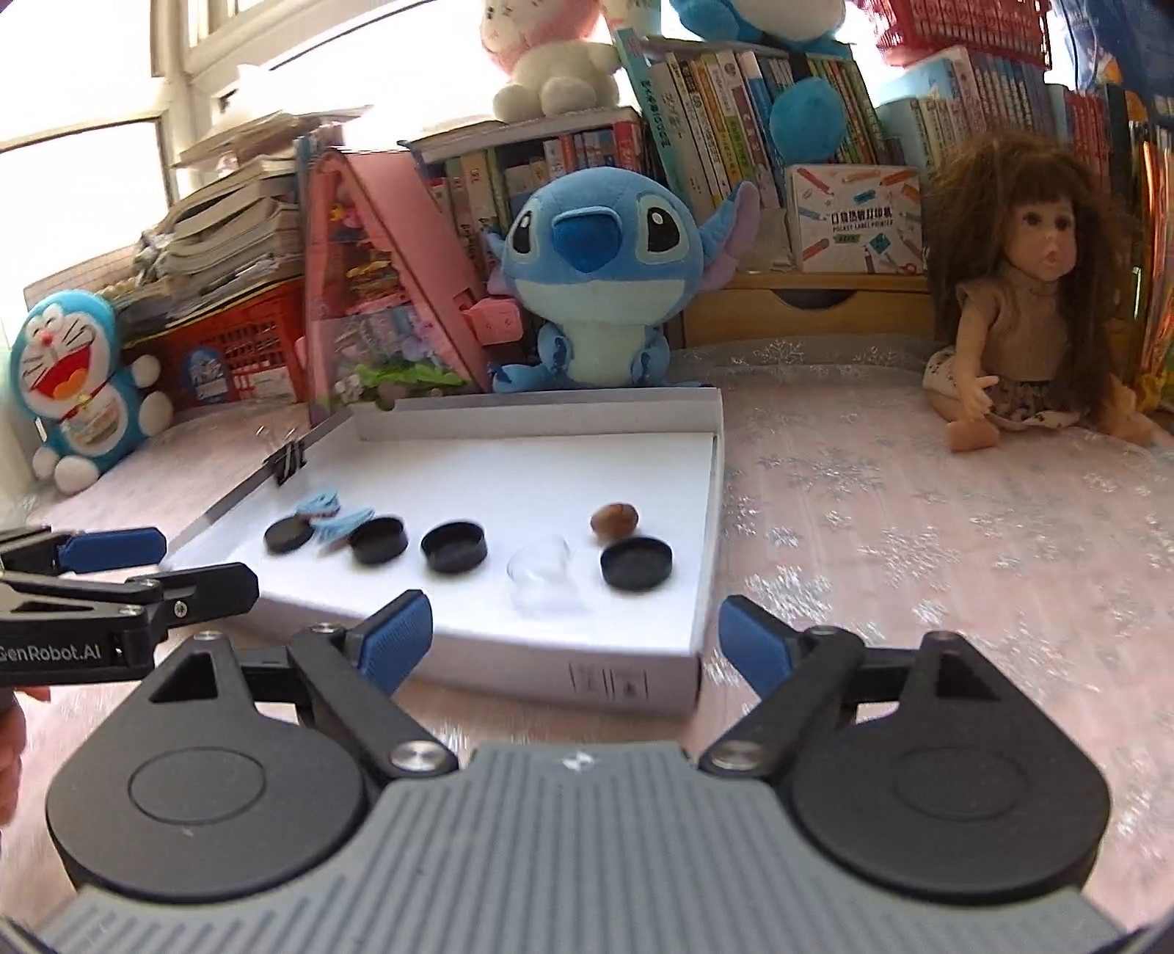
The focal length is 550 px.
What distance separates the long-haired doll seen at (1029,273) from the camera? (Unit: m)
~0.276m
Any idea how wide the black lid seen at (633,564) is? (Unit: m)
~0.033m
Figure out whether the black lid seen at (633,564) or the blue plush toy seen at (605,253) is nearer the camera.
the black lid
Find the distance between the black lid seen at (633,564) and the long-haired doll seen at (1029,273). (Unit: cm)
~35.3cm
